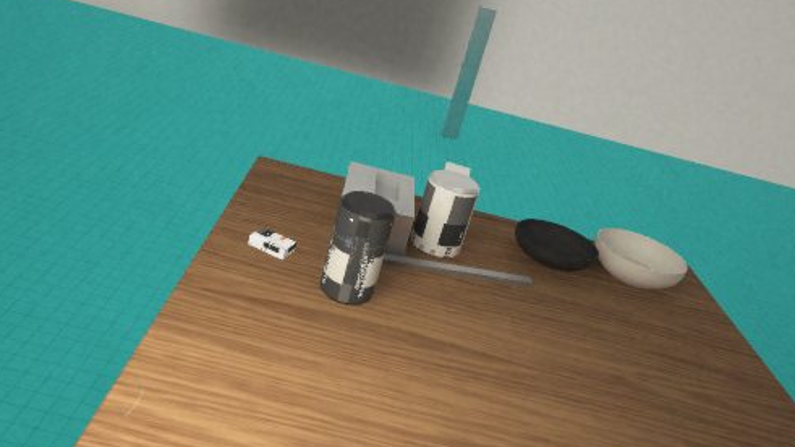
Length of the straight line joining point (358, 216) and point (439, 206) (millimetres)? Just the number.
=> 216
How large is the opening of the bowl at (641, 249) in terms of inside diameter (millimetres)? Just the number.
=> 138
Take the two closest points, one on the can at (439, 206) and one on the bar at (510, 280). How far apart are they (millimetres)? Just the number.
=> 24
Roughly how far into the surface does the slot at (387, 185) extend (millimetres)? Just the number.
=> 19
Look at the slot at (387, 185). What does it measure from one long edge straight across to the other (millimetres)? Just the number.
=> 36
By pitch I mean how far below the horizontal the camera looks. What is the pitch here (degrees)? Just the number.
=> 24
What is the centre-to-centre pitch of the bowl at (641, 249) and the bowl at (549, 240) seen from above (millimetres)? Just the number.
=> 139
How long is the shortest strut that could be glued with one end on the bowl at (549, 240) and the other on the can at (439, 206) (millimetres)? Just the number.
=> 93
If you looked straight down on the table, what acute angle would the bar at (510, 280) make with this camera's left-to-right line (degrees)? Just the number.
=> 9
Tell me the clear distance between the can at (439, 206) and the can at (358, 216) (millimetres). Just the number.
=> 148
